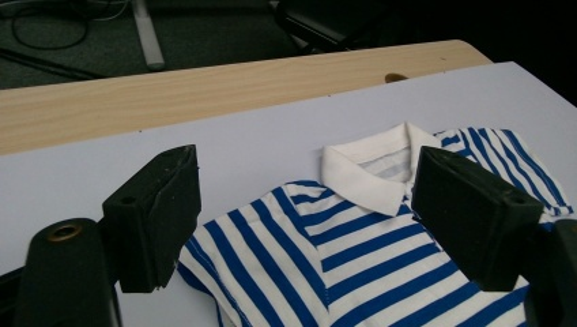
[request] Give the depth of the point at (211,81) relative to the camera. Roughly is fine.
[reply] 338 mm
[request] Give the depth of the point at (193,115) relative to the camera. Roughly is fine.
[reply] 302 mm
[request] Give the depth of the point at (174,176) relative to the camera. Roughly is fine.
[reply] 83 mm
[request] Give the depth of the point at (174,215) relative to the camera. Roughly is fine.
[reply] 82 mm
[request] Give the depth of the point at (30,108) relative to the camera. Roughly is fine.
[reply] 265 mm
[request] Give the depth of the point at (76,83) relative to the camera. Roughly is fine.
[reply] 294 mm
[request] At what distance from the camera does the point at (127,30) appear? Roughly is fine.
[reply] 1298 mm
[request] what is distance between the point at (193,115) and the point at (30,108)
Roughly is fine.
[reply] 142 mm
